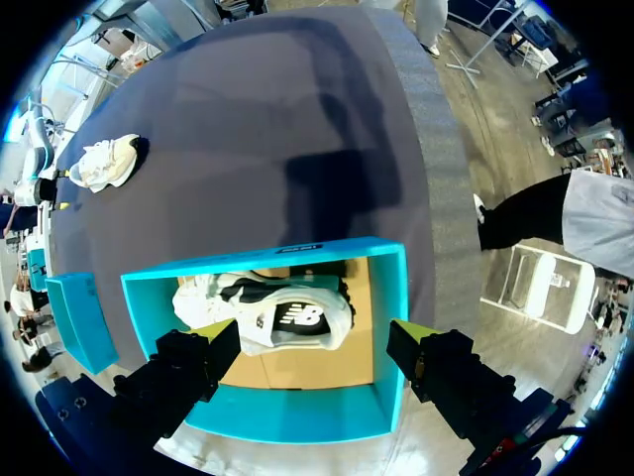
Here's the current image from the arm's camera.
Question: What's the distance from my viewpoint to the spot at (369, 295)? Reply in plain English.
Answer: Its depth is about 330 mm.

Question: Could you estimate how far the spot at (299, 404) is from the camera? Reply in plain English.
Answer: Somewhere near 306 mm.

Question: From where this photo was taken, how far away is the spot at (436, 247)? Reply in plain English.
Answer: Approximately 326 mm.

